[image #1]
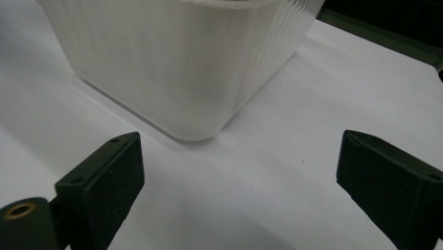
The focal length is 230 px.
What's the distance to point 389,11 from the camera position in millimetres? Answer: Roughly 1384 mm from the viewpoint.
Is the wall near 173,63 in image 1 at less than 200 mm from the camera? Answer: Yes
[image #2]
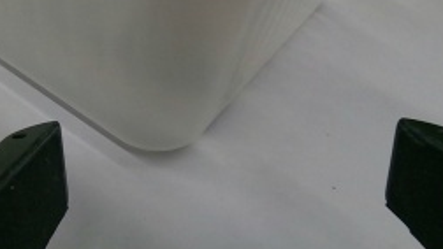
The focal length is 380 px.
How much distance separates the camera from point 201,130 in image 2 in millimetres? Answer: Approximately 153 mm.
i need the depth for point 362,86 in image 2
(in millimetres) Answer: Roughly 227 mm.
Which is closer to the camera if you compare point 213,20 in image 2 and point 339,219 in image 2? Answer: Point 213,20 in image 2 is in front.
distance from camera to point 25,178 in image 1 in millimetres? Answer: It's 115 mm away.
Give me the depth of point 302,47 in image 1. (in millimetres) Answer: It's roughly 292 mm from the lens.
